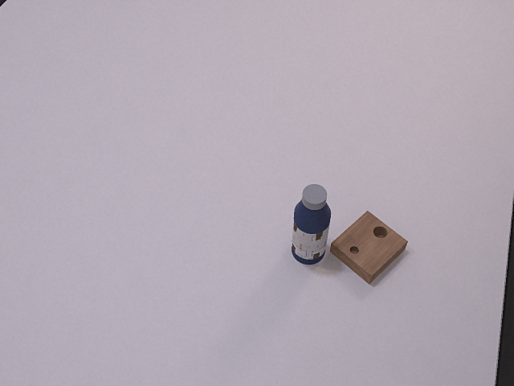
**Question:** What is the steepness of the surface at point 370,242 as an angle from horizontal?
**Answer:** approx. 0 degrees

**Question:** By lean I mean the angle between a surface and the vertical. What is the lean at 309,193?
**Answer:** approx. 90 degrees

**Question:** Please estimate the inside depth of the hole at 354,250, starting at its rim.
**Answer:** approx. 1.0cm

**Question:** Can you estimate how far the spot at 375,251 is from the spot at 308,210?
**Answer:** approx. 13.4cm

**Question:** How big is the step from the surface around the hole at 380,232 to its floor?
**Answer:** approx. 1.9cm

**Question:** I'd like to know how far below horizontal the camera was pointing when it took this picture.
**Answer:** approx. 54 degrees

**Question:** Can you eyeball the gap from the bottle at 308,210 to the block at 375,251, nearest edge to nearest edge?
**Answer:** approx. 0.6cm

